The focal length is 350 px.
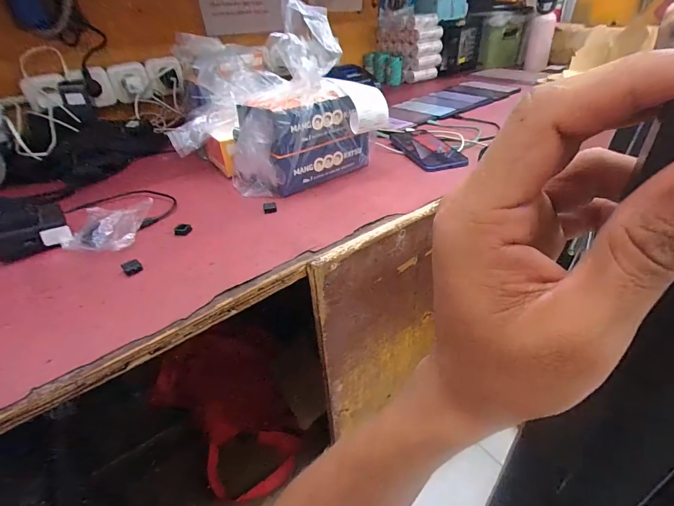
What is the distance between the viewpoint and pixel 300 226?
444 mm

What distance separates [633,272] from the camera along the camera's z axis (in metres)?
0.096

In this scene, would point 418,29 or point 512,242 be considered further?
point 418,29

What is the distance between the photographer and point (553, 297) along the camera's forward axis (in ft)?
0.360

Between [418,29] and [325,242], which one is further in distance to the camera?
[418,29]

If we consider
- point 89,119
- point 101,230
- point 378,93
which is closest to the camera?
point 101,230

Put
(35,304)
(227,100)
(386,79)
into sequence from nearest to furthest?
(35,304), (227,100), (386,79)

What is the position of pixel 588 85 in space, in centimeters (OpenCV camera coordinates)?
(6.8, -4.5, 9.4)

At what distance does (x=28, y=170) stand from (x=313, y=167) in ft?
1.595

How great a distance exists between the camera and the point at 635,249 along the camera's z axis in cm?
9.6

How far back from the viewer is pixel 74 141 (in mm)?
699

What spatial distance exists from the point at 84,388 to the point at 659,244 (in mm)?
376

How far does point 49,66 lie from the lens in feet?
2.513

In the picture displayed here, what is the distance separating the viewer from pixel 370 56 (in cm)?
121.3

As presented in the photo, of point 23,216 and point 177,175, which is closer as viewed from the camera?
point 23,216

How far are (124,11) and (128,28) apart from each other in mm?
35

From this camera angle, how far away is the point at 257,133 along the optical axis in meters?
0.491

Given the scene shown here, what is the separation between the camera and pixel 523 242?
113 mm

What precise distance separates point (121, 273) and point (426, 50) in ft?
3.810

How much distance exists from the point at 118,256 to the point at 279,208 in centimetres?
20.4

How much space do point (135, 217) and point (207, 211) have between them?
94 millimetres

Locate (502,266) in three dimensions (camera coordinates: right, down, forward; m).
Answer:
(0.053, 0.004, 0.112)

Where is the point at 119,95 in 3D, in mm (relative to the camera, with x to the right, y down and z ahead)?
(-528, -383, 851)
